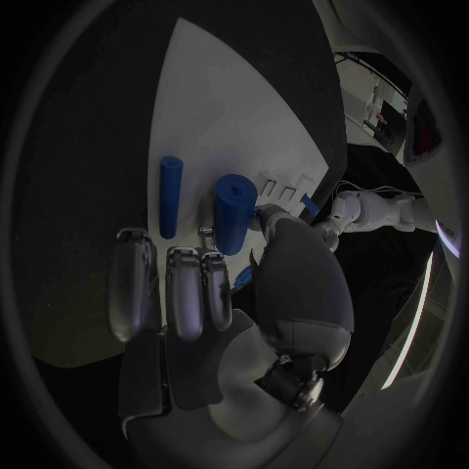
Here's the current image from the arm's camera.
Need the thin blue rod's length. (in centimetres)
Estimated 5.2 centimeters.
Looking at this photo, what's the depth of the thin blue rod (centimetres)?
That's 8.2 centimeters.
